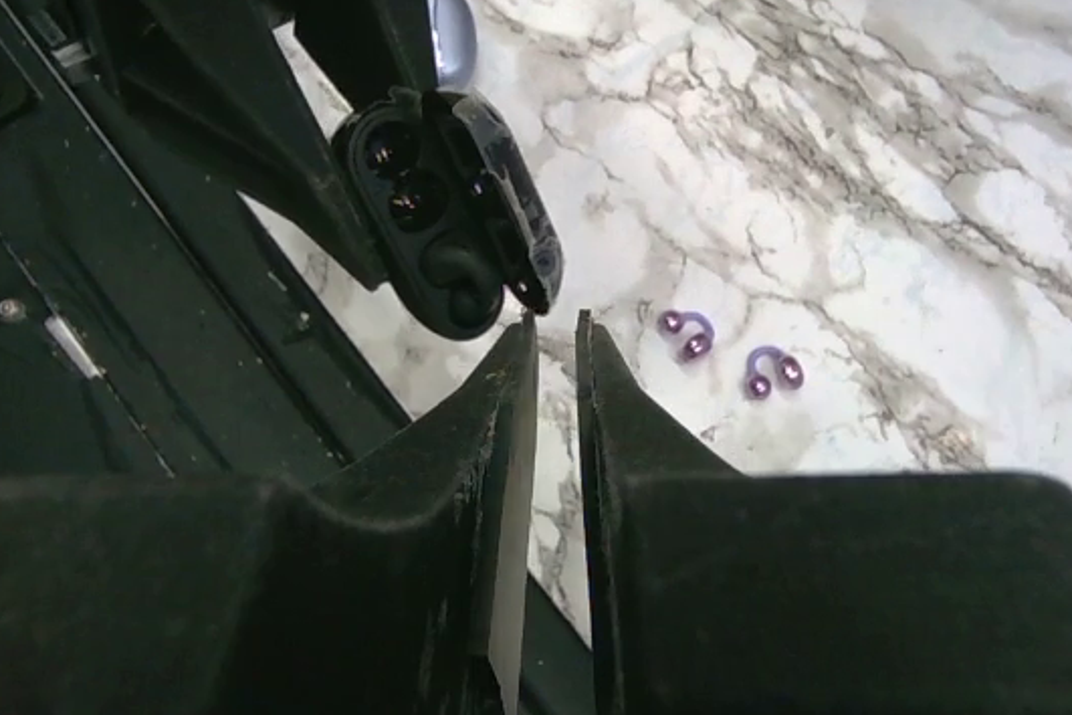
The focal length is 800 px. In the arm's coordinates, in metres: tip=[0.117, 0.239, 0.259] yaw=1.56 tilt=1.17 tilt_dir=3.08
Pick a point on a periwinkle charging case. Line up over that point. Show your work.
Periwinkle charging case: pixel (453, 35)
Spot straight below the gripper: (516, 431)
Offset right in the image ≈ -0.036 m
Offset up in the image ≈ 0.196 m
Image right, in the arm's axes = (cos(yaw), sin(yaw)) = (cos(1.56), sin(1.56)) = (0.011, 1.000)
Image up, in the arm's axes = (-sin(yaw), cos(yaw)) = (-1.000, 0.011)
Move = offset right × image right + offset up × image up = -0.036 × (0.011, 1.000) + 0.196 × (-1.000, 0.011) = (-0.196, -0.034) m
Target = tip + move = (0.117, 0.239) + (-0.196, -0.034) = (-0.079, 0.205) m
Distance to move = √((-0.196)² + (-0.034)²) = 0.199 m
Lined up before the move (within 0.02 m)? 0.199 ≥ 0.02, so no
